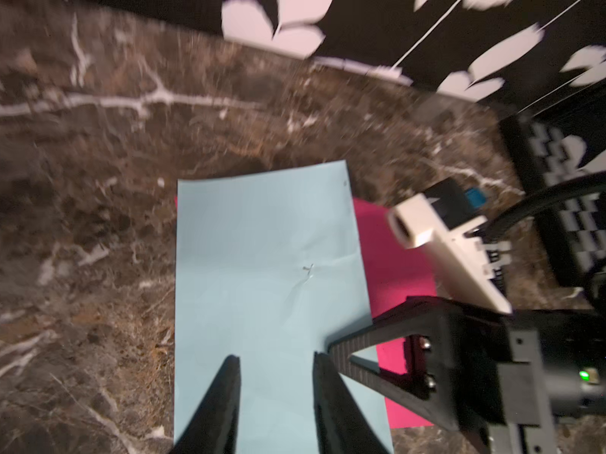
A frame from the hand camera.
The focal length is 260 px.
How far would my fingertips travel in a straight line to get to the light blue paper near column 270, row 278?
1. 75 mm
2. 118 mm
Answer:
2
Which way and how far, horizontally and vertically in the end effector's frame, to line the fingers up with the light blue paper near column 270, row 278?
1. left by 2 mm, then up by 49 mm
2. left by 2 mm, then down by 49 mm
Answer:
2
